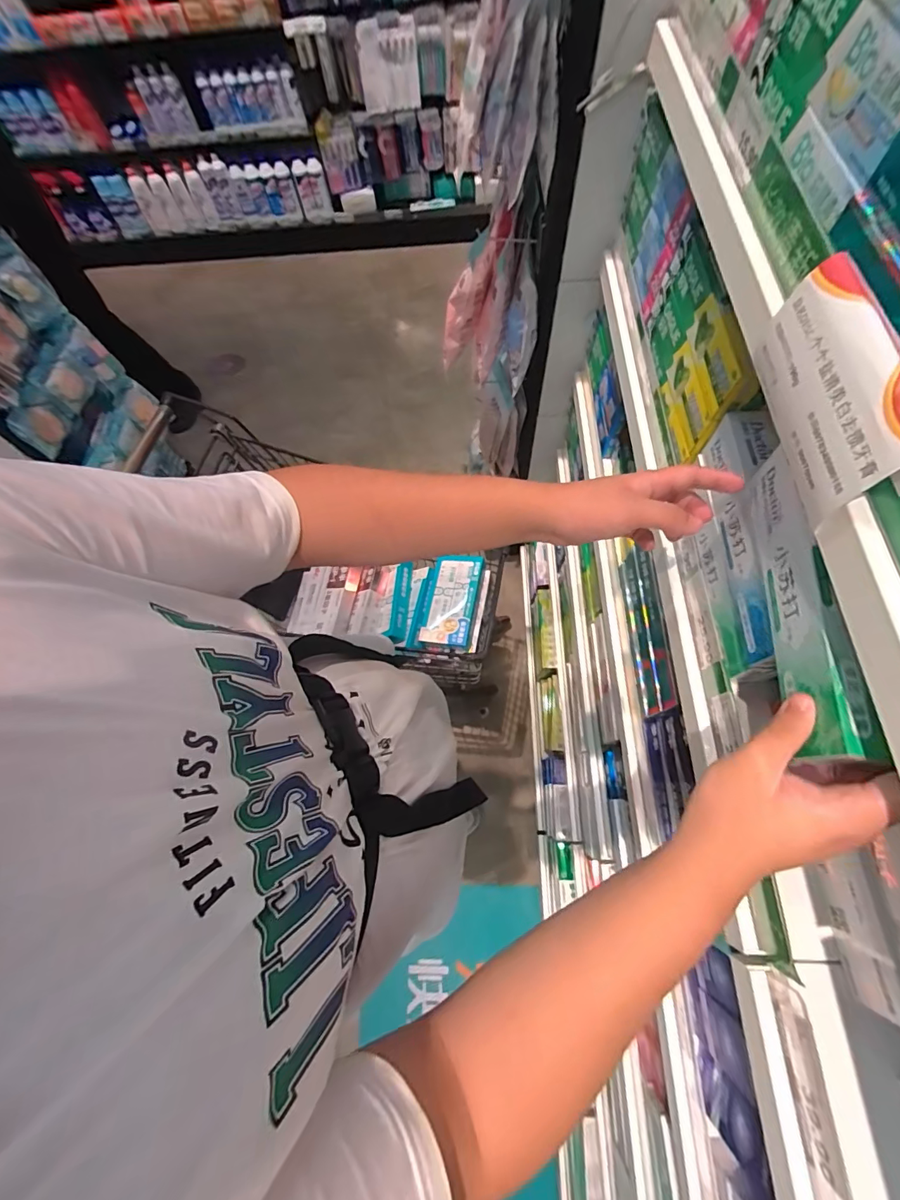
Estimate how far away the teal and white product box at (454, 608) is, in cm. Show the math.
Edges: (461, 556), (443, 650)
Real span ≈ 21.8 cm
Apparent span = √((461 − 443)² + (650 − 556)²) = 96 px
Focal length ≈ 440 px
Distance = focal length × real span ÷ apparent span = 440 × 21.8 ÷ 96 = 99.9 cm
